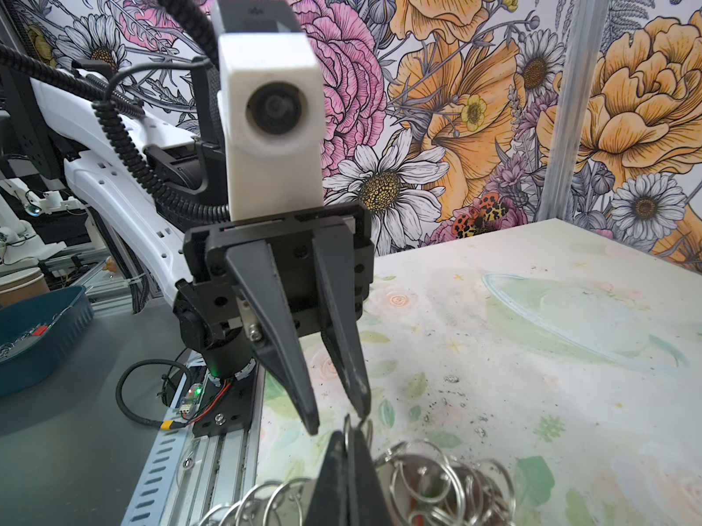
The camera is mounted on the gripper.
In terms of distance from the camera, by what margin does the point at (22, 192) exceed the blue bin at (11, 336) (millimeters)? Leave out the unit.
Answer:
346
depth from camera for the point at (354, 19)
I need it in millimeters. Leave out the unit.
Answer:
563
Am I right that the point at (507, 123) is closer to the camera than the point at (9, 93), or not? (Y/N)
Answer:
N
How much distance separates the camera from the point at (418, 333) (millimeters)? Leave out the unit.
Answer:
452
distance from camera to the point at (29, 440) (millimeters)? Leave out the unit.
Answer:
373
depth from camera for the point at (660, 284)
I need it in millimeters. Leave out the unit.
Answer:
478
